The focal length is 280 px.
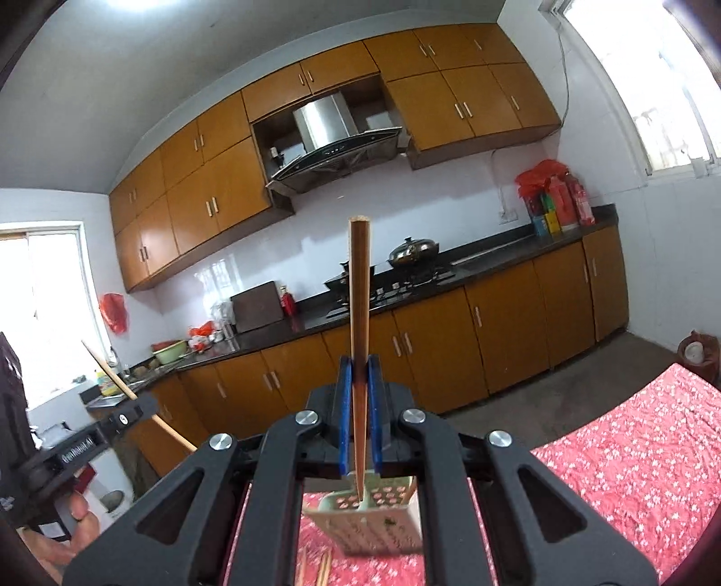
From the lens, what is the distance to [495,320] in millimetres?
1301

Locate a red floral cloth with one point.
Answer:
(640, 459)

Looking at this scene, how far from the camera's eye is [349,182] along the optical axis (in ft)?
6.00

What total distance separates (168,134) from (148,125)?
30.1cm

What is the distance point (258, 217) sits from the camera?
161.6 cm

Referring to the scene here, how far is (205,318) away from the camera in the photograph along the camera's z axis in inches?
83.22

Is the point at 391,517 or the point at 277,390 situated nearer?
the point at 391,517

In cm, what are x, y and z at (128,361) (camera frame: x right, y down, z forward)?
(-187.4, 55.3, 161.9)

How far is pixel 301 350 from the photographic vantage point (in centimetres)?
142.6

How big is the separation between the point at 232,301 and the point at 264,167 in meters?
1.04

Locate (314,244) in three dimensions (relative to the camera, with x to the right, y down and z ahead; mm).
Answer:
(-320, -336, 1915)

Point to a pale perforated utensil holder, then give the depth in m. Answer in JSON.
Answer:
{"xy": [370, 523], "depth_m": 0.234}

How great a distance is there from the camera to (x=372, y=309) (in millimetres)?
1355

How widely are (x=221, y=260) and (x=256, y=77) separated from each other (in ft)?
4.84

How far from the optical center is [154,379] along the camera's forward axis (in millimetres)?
1355

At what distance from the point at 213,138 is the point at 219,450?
204.7 cm

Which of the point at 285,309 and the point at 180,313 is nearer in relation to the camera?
the point at 285,309

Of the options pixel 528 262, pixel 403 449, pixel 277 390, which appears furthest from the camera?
pixel 277 390

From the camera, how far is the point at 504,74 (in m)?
1.23
